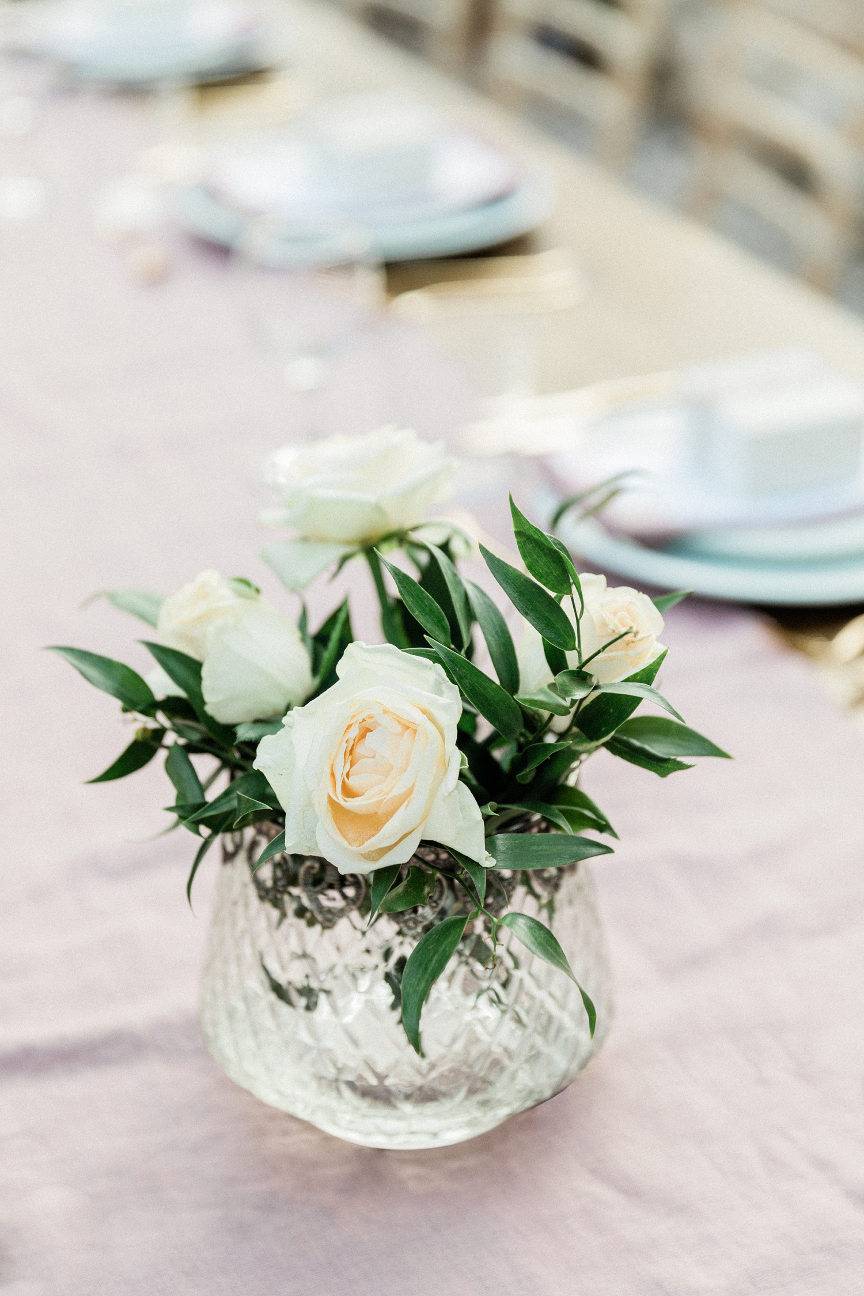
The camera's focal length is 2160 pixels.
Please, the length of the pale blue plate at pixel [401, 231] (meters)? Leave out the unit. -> 0.26
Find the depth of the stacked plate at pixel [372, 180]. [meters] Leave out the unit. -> 1.55
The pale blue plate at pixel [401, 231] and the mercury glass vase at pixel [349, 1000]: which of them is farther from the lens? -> pale blue plate
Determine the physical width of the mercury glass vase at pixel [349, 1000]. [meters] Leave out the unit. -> 0.15
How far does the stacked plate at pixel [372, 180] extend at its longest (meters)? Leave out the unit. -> 0.27
